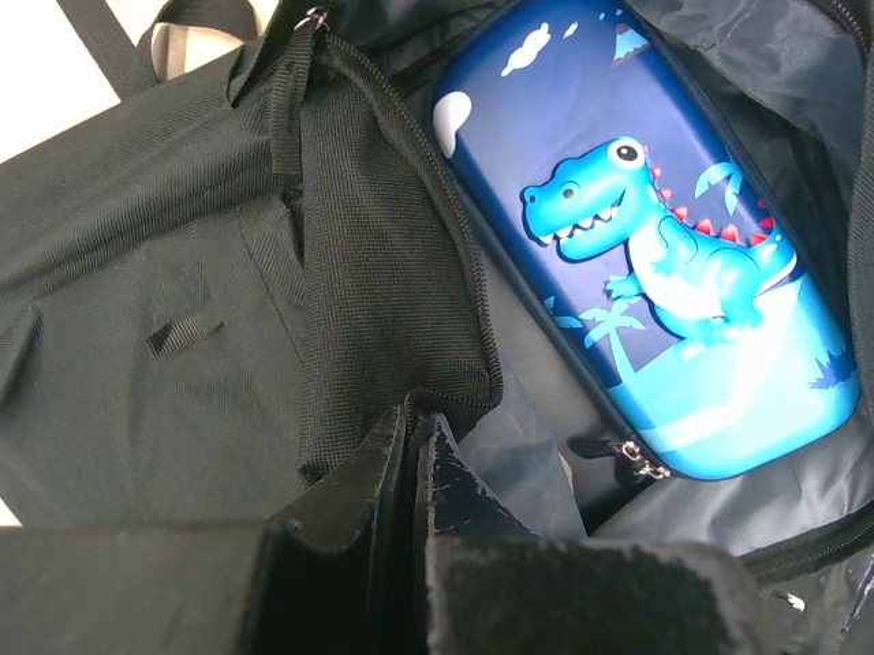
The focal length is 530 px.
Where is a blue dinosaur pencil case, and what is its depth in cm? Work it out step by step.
Position in the image: (635, 225)
Edges: (530, 308), (754, 169)
Span in the image = sqrt((754 - 530)^2 + (308 - 169)^2) = 264 px
Physical span: about 10.5 cm
Distance = focal length * physical span / span in the image = 530 * 10.5 / 264 = 21.1 cm
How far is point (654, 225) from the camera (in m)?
0.212
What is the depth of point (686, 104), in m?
0.207
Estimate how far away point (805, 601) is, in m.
0.288
